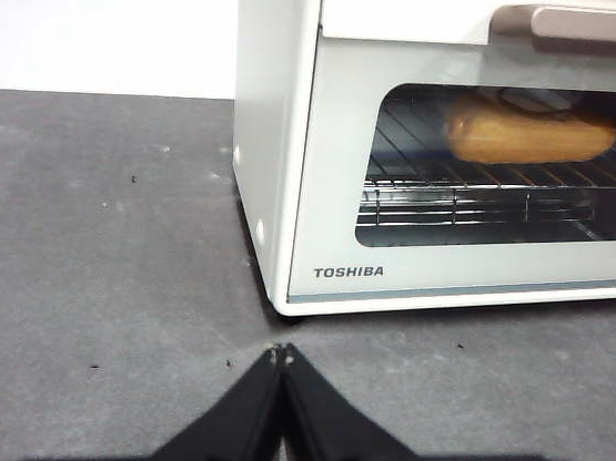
> What is the distance that the fingertips are from the oven handle at (565, 30)?
a: 0.17 m b: 0.11 m c: 0.07 m d: 0.05 m
a
